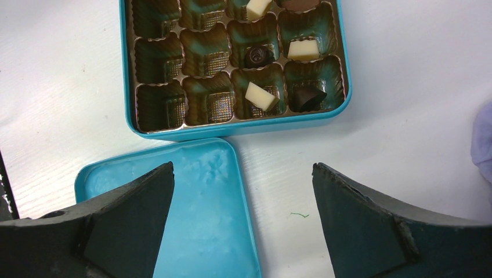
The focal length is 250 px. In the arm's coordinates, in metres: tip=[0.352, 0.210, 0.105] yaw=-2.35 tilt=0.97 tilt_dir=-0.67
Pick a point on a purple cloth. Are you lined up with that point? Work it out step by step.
Purple cloth: at (482, 124)
Spot straight below the gripper: (259, 164)
Error right in the image ≈ 0.186 m
Error up in the image ≈ 0.033 m
Image right, in the arm's axes = (cos(yaw), sin(yaw)) = (cos(-2.35), sin(-2.35)) = (-0.703, -0.711)
Image up, in the arm's axes = (-sin(yaw), cos(yaw)) = (0.711, -0.703)
Move = error right · image right + error up · image up = 0.186 · (-0.703, -0.711) + 0.033 · (0.711, -0.703) = (-0.107, -0.155) m
Goal = tip + move = (0.352, 0.210) + (-0.107, -0.155) = (0.245, 0.055) m
Distance to move = √((-0.107)² + (-0.155)²) = 0.188 m
Lined up (within 0.02 m)? 0.188 ≥ 0.02, so no
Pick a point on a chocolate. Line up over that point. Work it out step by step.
Chocolate: at (310, 95)
Spot straight below the gripper: (259, 164)
Error right in the image ≈ 0.046 m
Error up in the image ≈ 0.057 m
Image right, in the arm's axes = (cos(yaw), sin(yaw)) = (cos(-2.35), sin(-2.35)) = (-0.703, -0.711)
Image up, in the arm's axes = (-sin(yaw), cos(yaw)) = (0.711, -0.703)
Move = error right · image right + error up · image up = 0.046 · (-0.703, -0.711) + 0.057 · (0.711, -0.703) = (0.008, -0.073) m
Goal = tip + move = (0.352, 0.210) + (0.008, -0.073) = (0.360, 0.137) m
Distance to move = √(0.008² + (-0.073)²) = 0.073 m
Lined up before moving (within 0.02 m)? 0.073 ≥ 0.02, so no
